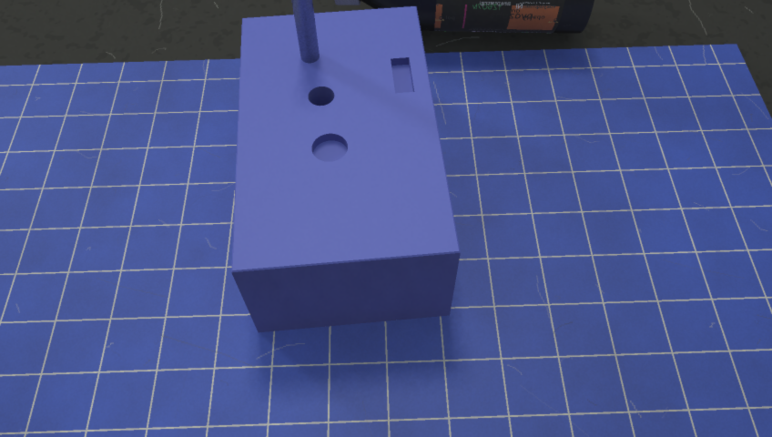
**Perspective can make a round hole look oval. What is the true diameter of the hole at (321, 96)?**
1.1 cm.

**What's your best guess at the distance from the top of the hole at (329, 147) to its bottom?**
0.4 cm.

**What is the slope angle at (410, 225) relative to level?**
0 deg.

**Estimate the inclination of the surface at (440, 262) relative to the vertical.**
0 deg.

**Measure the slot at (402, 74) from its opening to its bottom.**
0.4 cm.

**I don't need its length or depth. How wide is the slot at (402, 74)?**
0.8 cm.

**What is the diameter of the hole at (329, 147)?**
1.4 cm.

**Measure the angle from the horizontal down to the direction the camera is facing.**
57 deg.

